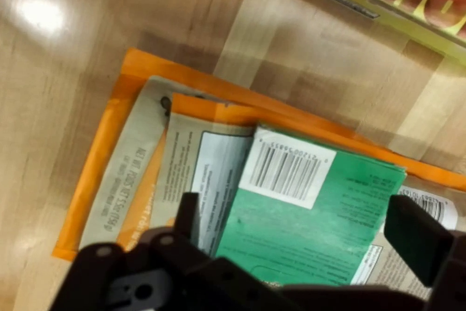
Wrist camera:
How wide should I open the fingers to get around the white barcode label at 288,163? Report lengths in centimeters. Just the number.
4
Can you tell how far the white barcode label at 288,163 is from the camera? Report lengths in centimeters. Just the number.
19
